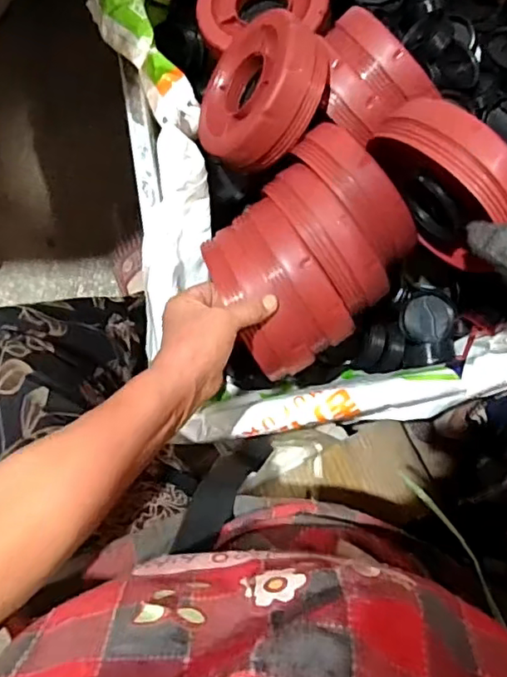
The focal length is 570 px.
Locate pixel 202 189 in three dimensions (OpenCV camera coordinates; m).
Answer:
(-0.053, -0.159, 0.599)

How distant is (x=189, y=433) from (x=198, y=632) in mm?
322

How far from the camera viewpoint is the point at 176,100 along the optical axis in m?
0.631

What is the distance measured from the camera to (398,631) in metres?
0.241

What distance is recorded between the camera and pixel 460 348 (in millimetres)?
695

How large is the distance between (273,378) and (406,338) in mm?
220

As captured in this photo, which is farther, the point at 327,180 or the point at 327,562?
the point at 327,180

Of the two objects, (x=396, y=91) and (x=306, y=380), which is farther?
(x=306, y=380)

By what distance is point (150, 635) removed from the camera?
271mm

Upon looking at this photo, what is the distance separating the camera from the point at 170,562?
0.338 meters

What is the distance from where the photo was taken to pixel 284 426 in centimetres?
59.1

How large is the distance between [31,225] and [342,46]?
0.518 meters

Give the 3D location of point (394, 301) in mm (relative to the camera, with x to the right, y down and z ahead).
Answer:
(175, -46, 689)

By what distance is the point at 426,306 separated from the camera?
715 mm

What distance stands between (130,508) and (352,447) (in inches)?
11.20

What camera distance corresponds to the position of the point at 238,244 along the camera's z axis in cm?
52.4

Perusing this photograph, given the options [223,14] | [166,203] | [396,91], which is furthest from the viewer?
[223,14]

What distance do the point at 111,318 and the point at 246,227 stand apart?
0.182 meters

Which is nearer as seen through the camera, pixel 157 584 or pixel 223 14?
pixel 157 584

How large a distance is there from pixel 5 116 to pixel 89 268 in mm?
253

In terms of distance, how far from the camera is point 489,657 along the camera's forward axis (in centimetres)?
26.9

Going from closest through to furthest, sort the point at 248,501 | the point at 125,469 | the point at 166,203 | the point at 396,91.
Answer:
the point at 125,469, the point at 248,501, the point at 396,91, the point at 166,203

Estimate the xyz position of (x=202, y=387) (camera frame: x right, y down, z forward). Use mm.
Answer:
(-38, 37, 451)
